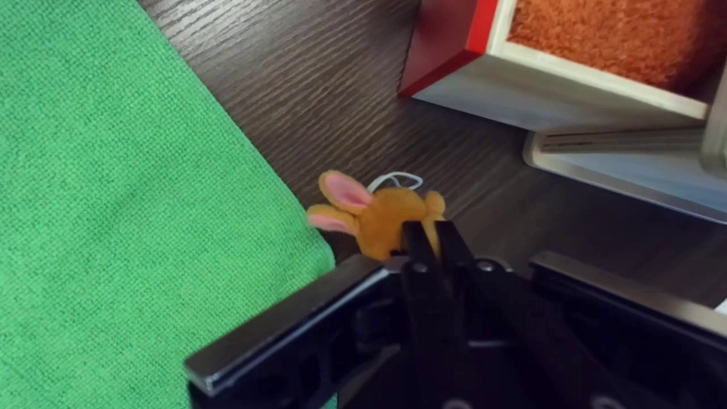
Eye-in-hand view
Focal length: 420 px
Depth reading at pixel (513, 62)?
128 mm

Estimate the camera's range to pixel (427, 103).
220 mm

What is the depth value of pixel (294, 116)?
207 mm

Check whether pixel (651, 233) lies at a greater depth than pixel (181, 209).
yes

farther from camera: pixel (491, 351) or pixel (184, 340)?
pixel (184, 340)

Using depth, how far is pixel (651, 233) from pixel (181, 209)?
273 mm

